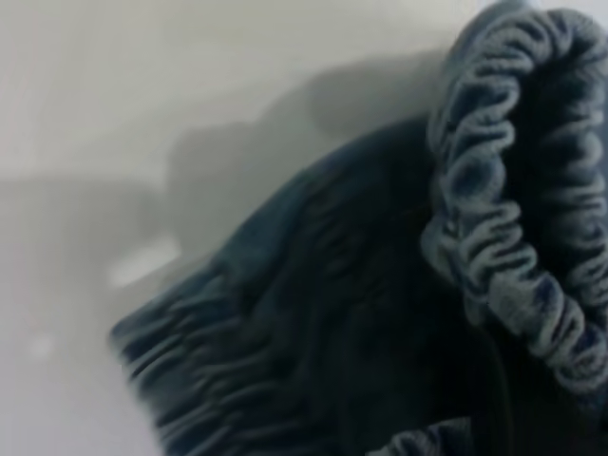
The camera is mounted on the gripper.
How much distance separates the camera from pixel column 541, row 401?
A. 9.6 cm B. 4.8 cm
A. 9.6 cm
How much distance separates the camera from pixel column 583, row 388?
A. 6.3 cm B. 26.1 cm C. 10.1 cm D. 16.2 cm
C. 10.1 cm
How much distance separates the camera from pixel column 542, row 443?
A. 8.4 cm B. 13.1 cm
A. 8.4 cm
